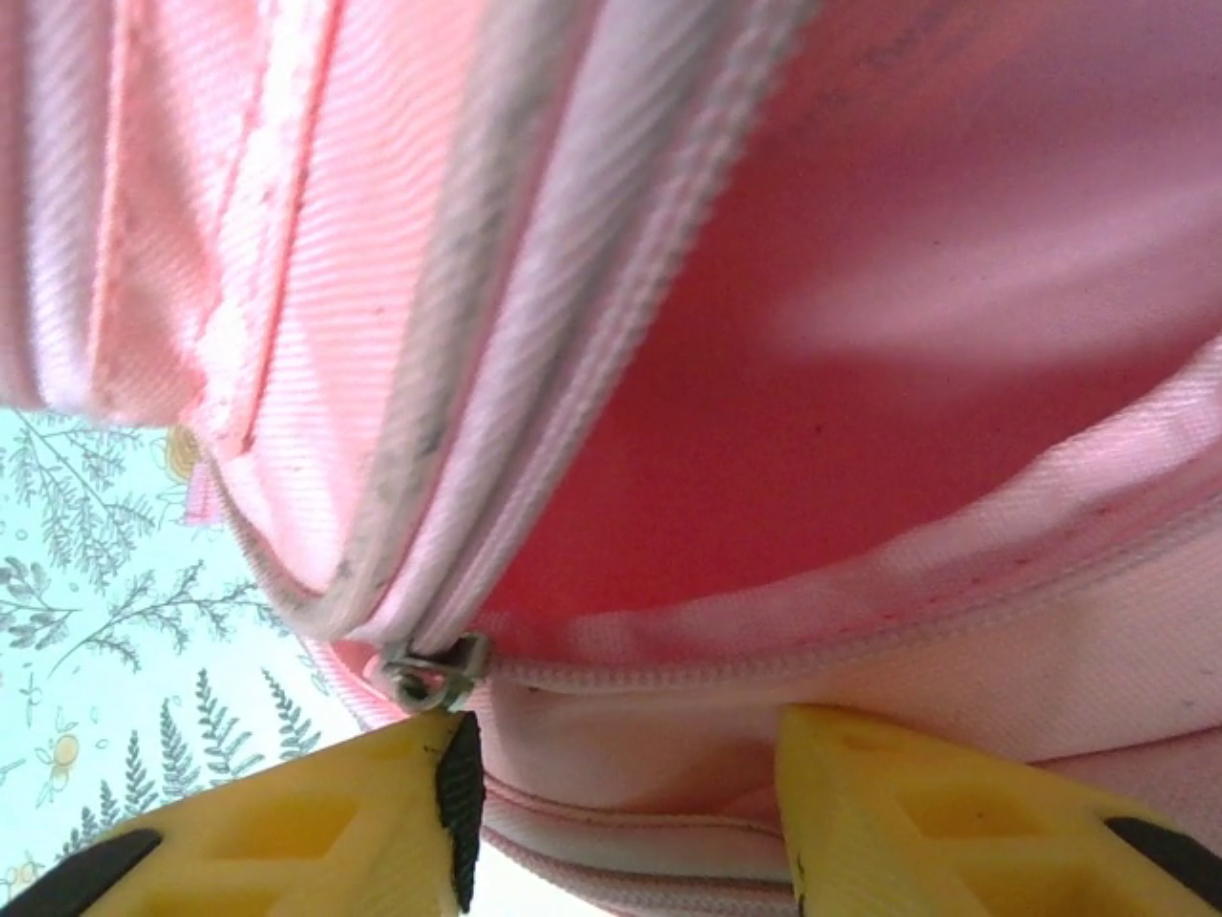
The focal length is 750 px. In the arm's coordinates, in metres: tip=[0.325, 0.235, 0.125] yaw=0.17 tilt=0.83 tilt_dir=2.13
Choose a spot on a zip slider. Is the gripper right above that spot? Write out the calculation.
Zip slider: pixel (430, 673)
Spot straight below the gripper: (630, 741)
Error right in the picture ≈ -0.015 m
Error up in the picture ≈ 0.009 m
Picture right, in the arm's axes = (cos(yaw), sin(yaw)) = (cos(0.17), sin(0.17)) = (0.986, 0.169)
Picture up, in the arm's axes = (-sin(yaw), cos(yaw)) = (-0.169, 0.986)
Move = error right × picture right + error up × picture up = -0.015 × (0.986, 0.169) + 0.009 × (-0.169, 0.986) = (-0.016, 0.006) m
New position = tip + move = (0.325, 0.235) + (-0.016, 0.006) = (0.309, 0.241) m
Length of the move = √((-0.016)² + 0.006²) = 0.017 m
Lined up (within 0.02 m)? 0.017 < 0.02, so yes
